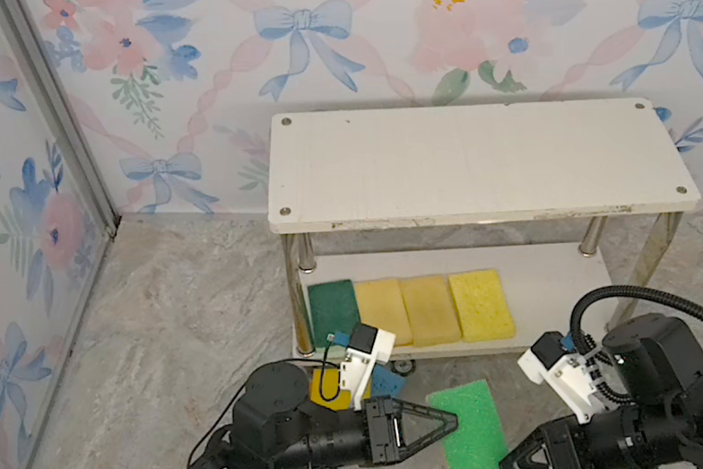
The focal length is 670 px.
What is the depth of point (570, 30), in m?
0.99
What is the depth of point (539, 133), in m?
0.85
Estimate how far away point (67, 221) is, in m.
1.15
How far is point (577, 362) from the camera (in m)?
0.64
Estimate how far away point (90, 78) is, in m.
1.04
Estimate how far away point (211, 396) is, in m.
1.00
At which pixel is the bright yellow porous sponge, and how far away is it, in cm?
(483, 312), 100.3 cm
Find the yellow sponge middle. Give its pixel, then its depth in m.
(432, 319), 0.990 m
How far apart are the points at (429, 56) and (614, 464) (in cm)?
68.8
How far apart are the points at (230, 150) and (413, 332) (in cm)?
45.6
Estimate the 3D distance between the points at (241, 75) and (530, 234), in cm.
56.7
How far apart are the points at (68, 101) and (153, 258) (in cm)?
28.6
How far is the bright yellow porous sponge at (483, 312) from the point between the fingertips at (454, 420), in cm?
32.2
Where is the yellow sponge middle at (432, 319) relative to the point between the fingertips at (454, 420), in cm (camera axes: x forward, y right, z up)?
28.3, -0.5, 9.3
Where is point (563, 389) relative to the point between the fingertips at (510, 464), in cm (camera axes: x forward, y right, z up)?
-5.2, 4.1, 8.4
